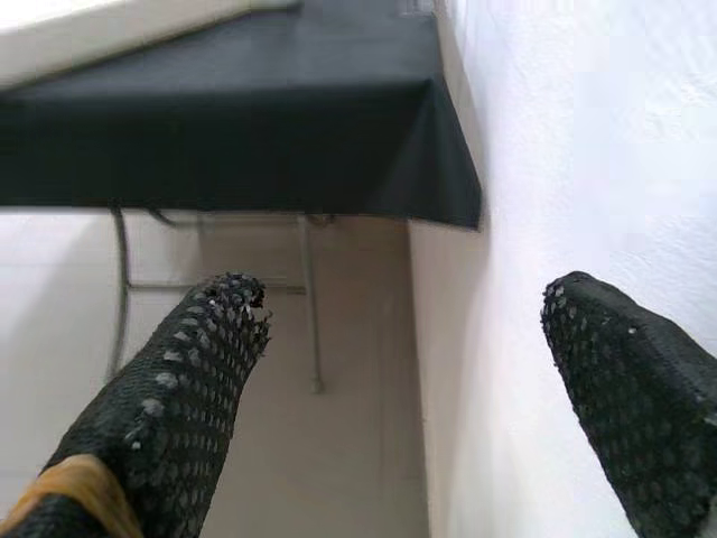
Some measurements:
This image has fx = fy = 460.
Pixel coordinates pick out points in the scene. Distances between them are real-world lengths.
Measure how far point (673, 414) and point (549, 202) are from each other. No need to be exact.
About 0.21 m apart.
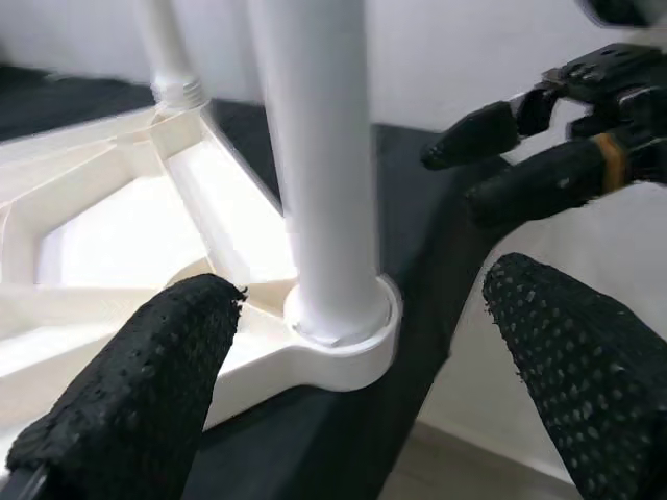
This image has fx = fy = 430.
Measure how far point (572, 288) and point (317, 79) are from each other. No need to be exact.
About 0.12 m apart.
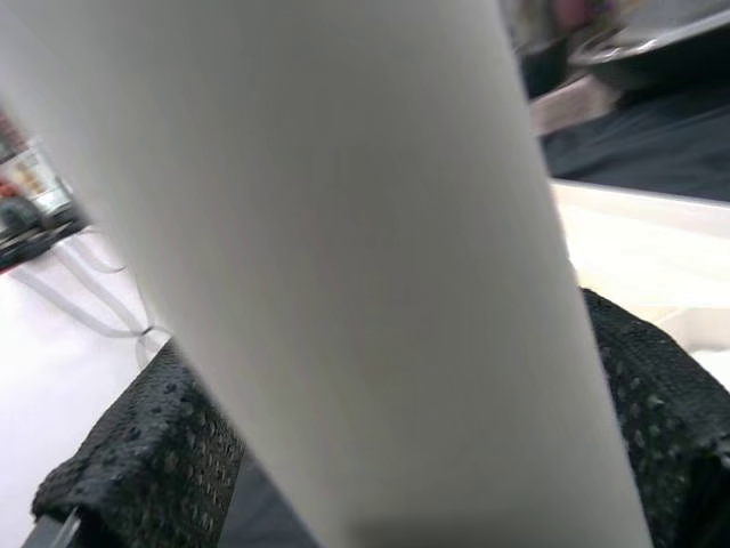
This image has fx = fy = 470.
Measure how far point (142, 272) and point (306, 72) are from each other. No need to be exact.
About 0.03 m apart.
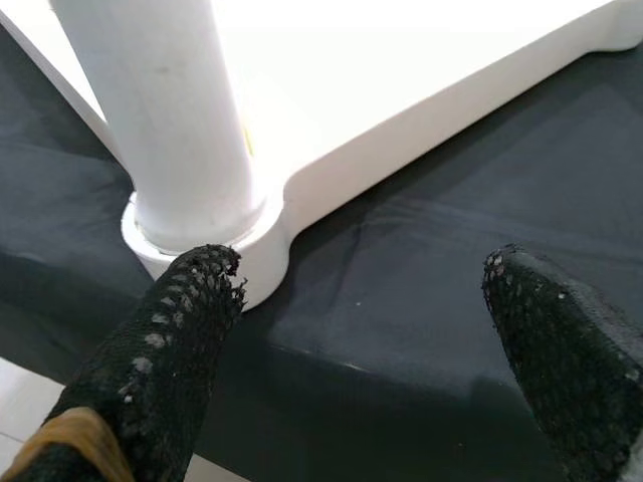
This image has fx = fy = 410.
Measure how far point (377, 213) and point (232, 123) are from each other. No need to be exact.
About 0.09 m apart.
